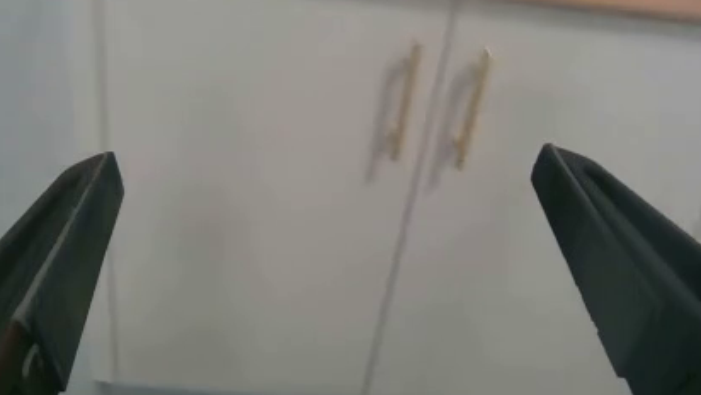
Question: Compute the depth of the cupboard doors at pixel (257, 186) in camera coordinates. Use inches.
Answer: ~27.5 in

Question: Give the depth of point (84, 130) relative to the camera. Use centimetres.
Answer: ~63.8 cm

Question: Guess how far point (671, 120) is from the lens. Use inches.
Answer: ~28.5 in

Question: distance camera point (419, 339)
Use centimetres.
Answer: ~86.0 cm

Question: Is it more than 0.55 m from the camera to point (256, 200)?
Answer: Yep

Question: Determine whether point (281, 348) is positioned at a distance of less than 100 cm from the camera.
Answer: Yep

